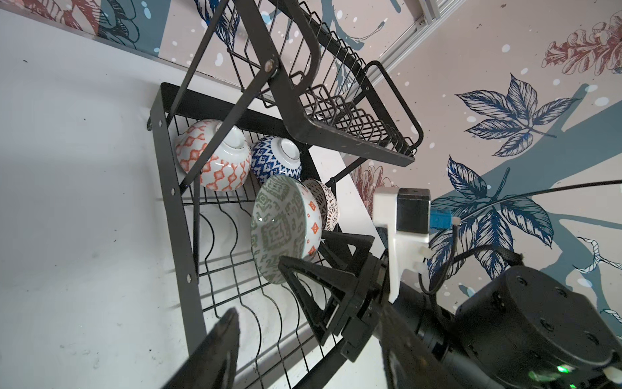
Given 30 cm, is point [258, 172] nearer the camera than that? no
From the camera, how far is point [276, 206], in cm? 29.6 cm
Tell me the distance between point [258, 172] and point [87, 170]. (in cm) 22.1 cm
